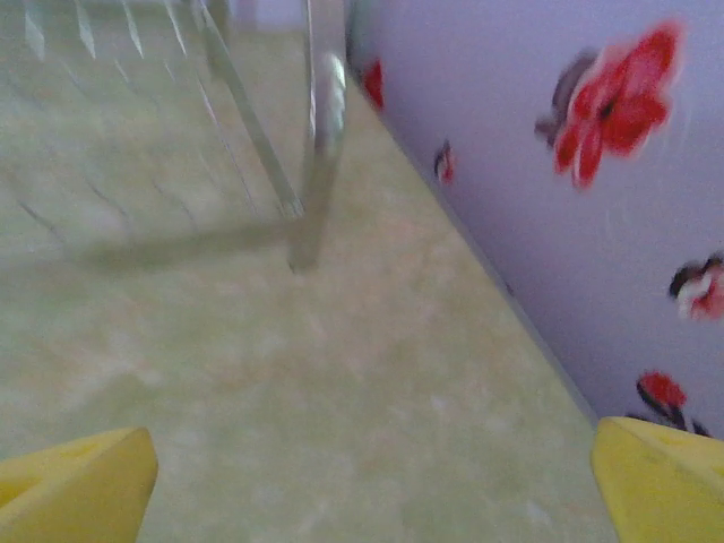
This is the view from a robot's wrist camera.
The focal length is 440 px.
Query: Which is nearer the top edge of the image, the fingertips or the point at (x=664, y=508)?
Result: The fingertips are closer to the top edge than the point at (x=664, y=508).
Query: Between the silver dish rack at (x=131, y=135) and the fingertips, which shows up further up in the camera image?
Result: The silver dish rack at (x=131, y=135) is further up in the camera image.
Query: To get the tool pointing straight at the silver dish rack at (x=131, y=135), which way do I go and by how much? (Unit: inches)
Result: 8.0 inches to the left and 0.8 inches up, roughly.
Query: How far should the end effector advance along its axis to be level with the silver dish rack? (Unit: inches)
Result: Estimated 12.7 inches.
